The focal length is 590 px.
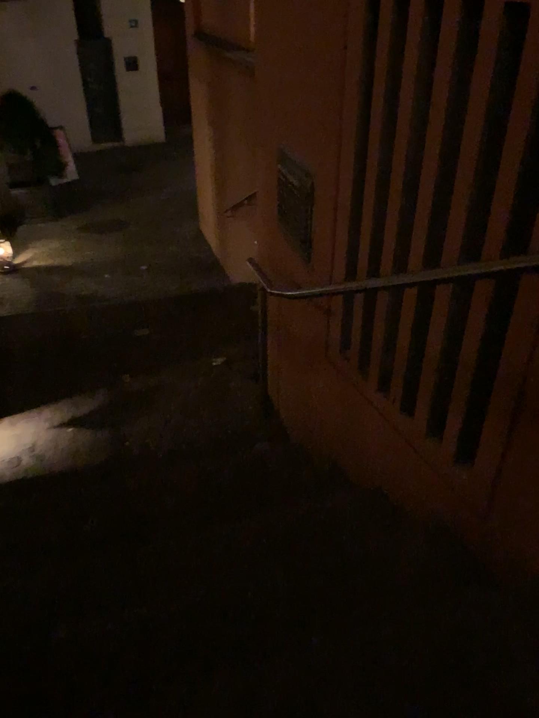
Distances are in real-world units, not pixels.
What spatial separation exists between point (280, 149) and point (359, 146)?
2.53 ft

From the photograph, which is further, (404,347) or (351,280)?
(351,280)

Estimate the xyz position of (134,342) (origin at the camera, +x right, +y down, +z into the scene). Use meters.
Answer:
(-0.92, -0.06, 4.09)

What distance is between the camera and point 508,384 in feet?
4.58

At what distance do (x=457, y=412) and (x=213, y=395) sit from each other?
2.07m

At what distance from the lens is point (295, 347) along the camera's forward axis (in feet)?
8.59

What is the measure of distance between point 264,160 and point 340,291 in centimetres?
93

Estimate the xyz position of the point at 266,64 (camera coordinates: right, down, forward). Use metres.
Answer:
(-0.01, -1.22, 2.53)

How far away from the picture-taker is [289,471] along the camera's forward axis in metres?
2.51

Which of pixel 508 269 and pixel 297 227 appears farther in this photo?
pixel 297 227

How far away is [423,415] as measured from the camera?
179 cm

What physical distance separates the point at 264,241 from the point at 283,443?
39.2 inches

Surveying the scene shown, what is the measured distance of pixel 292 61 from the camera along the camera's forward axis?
87.5 inches

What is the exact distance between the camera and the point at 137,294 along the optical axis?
4.75 meters

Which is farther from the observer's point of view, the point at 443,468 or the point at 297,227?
the point at 297,227

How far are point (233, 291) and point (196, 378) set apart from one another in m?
1.40

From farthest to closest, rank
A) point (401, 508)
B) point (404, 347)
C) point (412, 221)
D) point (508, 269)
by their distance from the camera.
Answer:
point (401, 508)
point (404, 347)
point (412, 221)
point (508, 269)

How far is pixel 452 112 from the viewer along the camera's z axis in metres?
1.44

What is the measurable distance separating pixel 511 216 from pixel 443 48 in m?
0.46

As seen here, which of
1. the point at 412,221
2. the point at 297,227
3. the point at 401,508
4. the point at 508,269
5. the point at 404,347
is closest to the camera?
the point at 508,269

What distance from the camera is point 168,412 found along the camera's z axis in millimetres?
3375

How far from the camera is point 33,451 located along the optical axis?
3.09 metres

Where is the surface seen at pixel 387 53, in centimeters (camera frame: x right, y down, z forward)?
(33, -82, 163)
